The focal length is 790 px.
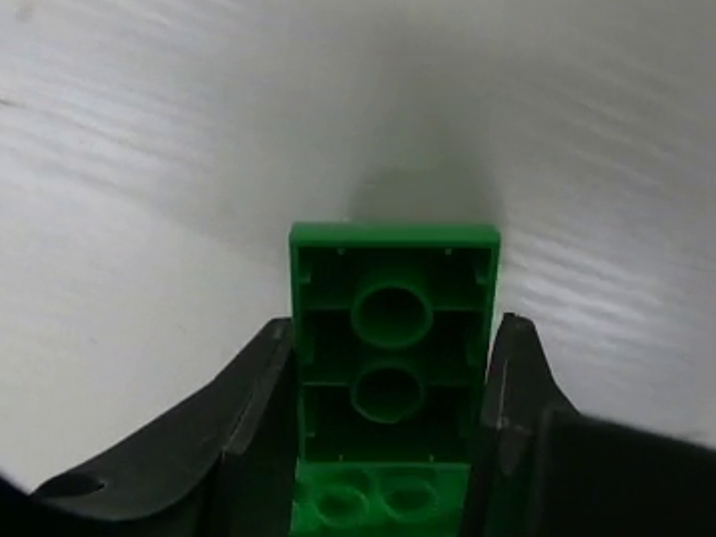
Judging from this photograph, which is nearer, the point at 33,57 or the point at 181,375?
the point at 33,57

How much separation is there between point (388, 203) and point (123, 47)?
57 mm

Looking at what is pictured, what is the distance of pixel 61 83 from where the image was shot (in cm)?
14.5

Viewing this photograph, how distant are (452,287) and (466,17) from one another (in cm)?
4.8

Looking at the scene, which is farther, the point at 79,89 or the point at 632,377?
the point at 632,377

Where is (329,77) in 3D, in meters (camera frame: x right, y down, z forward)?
(-0.005, -0.035, 0.143)

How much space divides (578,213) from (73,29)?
10.1 centimetres

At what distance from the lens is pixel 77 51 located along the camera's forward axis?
0.142 meters

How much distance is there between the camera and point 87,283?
6.62 inches

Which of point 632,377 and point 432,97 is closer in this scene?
point 432,97

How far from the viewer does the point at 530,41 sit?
138 mm

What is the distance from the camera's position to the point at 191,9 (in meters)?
0.137

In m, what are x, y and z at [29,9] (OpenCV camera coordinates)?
(-0.058, -0.046, 0.138)

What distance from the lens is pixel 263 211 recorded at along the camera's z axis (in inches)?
6.20

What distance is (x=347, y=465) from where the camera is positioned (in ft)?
0.497

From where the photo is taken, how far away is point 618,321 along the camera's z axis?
0.553ft

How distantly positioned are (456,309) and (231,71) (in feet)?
0.194

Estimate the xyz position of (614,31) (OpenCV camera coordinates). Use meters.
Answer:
(0.045, -0.042, 0.137)

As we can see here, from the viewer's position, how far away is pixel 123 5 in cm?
13.7

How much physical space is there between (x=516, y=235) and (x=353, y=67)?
47mm

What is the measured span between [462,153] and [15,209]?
0.295 ft
